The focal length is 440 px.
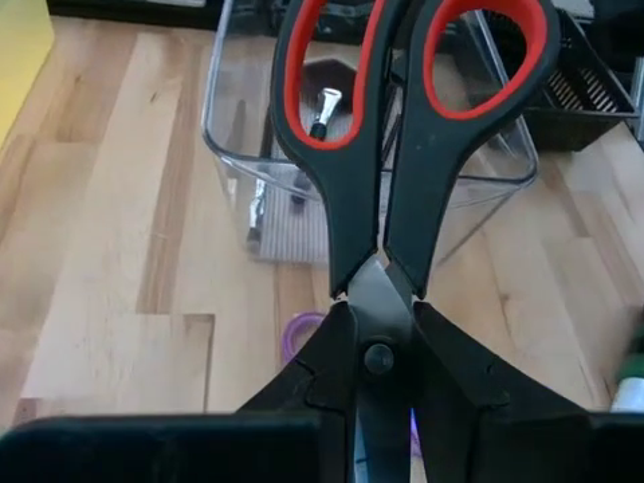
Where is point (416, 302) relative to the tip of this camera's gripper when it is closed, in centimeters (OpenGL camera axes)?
(0.8, 0.5, 0.5)

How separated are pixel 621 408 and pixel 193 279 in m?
0.245

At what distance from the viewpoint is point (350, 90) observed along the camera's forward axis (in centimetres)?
35.3

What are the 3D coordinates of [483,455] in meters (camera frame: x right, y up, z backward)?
(0.022, -0.029, -0.058)

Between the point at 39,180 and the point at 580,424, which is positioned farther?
the point at 39,180

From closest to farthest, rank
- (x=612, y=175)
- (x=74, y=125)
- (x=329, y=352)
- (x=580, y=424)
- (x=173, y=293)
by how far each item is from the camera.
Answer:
(x=580, y=424) → (x=329, y=352) → (x=173, y=293) → (x=74, y=125) → (x=612, y=175)

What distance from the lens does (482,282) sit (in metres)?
0.278

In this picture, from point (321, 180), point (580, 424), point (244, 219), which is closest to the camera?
point (580, 424)

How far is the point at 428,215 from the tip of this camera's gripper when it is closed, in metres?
0.029

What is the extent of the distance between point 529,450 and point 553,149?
14.47 inches

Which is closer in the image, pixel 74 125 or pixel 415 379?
pixel 415 379

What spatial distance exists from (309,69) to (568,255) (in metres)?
0.246

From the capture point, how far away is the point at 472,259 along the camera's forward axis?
0.288 m

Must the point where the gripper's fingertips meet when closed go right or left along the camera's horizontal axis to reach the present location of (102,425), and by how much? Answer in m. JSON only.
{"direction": "left", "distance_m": 0.033}

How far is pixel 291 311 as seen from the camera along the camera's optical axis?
0.826 feet

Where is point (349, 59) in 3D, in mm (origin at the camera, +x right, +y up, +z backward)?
(25, 165, -394)

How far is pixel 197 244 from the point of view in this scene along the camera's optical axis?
0.886ft

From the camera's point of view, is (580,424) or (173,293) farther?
(173,293)

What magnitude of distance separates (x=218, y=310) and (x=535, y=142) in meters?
0.280

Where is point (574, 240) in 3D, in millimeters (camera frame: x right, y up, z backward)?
(185, 1, -308)

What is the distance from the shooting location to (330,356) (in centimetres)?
7.7

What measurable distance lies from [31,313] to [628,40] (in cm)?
33.2

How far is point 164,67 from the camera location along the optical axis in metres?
0.361

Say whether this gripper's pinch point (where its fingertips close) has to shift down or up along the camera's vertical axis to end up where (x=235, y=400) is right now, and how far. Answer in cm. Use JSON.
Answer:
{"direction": "down", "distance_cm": 6.0}

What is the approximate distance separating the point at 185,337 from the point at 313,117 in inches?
7.36

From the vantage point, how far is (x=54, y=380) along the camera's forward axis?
0.712 ft

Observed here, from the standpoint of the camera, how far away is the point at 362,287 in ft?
0.337
